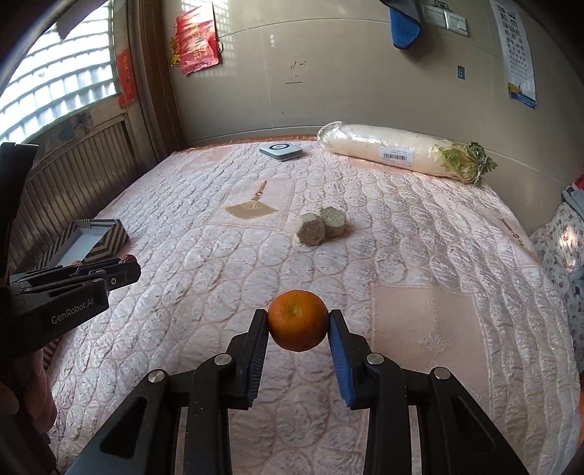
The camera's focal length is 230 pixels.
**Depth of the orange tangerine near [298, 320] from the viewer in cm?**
In this image, the depth of the orange tangerine near [298, 320] is roughly 10.7 centimetres.

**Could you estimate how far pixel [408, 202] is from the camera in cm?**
The range from the camera to pixel [408, 202] is 26.5 centimetres.

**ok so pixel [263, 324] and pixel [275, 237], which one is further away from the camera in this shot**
Comparing how far pixel [263, 324] and pixel [275, 237] are from the camera, the farther is pixel [275, 237].

